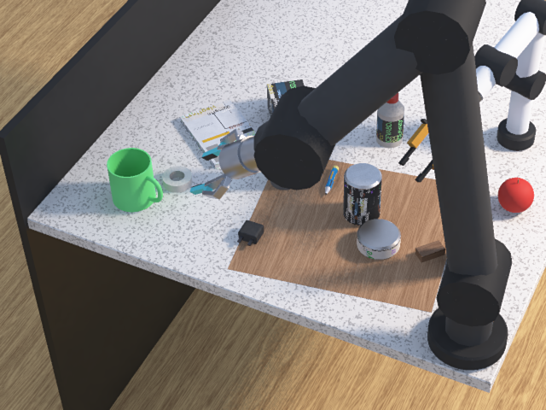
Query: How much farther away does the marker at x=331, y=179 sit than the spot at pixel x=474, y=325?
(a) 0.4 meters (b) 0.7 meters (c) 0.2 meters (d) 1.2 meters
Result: (a) 0.4 meters
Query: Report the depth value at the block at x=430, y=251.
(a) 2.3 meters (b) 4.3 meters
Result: (a) 2.3 meters
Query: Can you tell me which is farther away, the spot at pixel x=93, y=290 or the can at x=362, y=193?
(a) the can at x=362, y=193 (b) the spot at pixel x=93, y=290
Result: (b) the spot at pixel x=93, y=290
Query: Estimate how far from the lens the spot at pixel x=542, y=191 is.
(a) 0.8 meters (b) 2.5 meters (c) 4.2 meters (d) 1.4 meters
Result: (b) 2.5 meters
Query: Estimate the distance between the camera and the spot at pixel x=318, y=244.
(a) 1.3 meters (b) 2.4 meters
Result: (b) 2.4 meters
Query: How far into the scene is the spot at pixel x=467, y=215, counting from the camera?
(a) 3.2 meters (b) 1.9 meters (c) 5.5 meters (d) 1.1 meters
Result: (b) 1.9 meters
